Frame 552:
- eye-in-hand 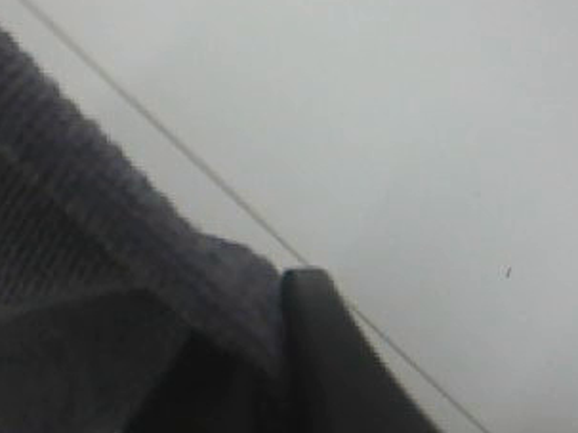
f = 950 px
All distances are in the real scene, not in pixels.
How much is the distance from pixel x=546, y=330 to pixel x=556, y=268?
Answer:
4.2 cm
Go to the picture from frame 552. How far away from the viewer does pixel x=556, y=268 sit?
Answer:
59.5 cm
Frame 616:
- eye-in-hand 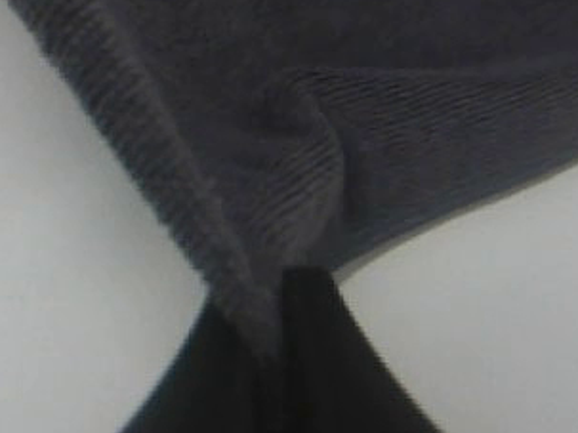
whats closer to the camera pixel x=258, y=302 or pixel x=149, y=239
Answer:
pixel x=258, y=302
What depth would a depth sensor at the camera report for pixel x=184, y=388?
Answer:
9.1 cm
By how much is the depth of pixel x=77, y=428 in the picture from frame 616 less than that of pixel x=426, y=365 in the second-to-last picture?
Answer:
35.5 cm
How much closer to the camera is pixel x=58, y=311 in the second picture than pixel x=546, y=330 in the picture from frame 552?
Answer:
39.5 cm
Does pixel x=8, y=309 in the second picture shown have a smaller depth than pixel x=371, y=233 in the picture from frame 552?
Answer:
yes
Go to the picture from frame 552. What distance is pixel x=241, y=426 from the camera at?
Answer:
8.5 cm
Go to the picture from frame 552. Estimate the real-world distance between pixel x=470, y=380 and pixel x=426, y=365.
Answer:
2.9 cm
